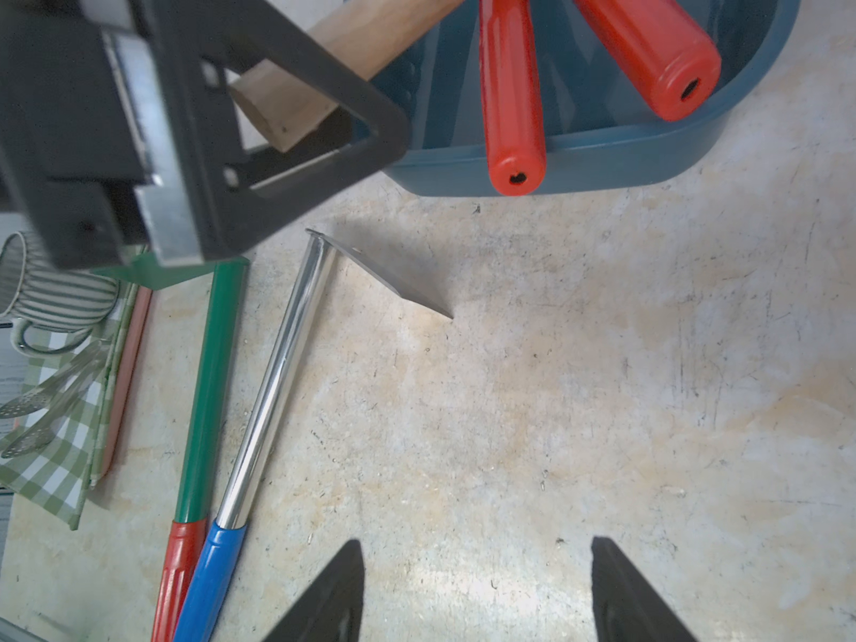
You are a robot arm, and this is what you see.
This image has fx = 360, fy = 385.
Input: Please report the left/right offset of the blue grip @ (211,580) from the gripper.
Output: 22.1cm to the left.
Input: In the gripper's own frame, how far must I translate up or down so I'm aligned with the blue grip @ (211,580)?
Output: 20.6cm down.
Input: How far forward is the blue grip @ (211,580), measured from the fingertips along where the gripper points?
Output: 11.5cm.
